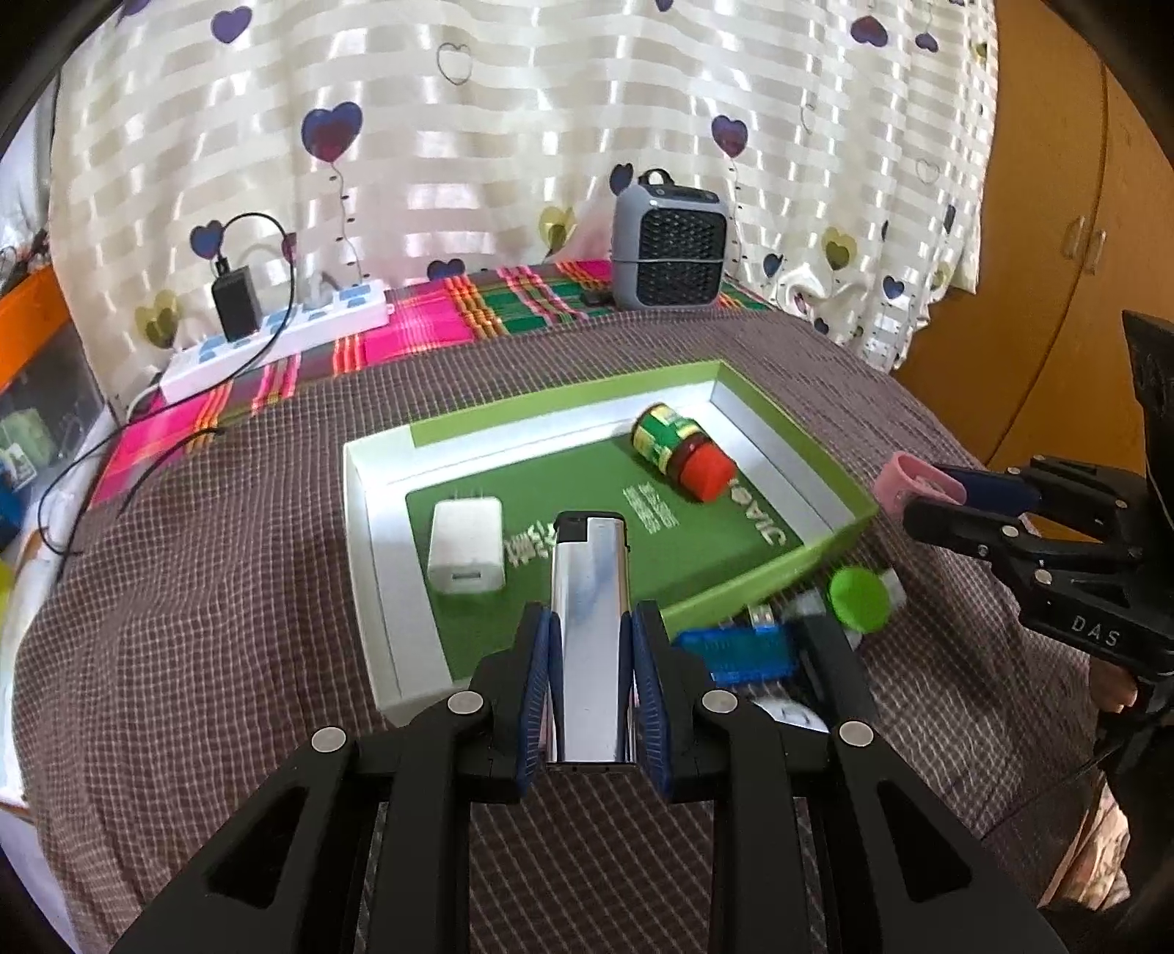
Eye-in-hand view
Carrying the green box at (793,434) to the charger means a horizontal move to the left in the frame.
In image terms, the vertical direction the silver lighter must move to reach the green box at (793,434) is up.
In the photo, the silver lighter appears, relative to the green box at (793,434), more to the left.
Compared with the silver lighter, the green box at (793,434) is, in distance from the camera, farther.
